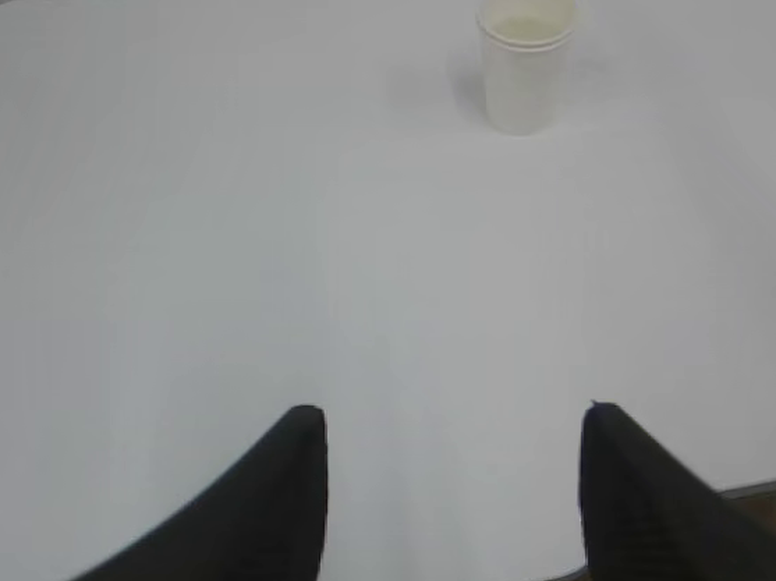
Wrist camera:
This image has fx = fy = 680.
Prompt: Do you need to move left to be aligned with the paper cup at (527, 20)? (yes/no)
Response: no

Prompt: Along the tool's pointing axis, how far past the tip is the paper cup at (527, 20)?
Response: Approximately 17.2 inches.

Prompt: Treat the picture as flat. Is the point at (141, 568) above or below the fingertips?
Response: Below.

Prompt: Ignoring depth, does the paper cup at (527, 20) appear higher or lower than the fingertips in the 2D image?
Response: Higher.

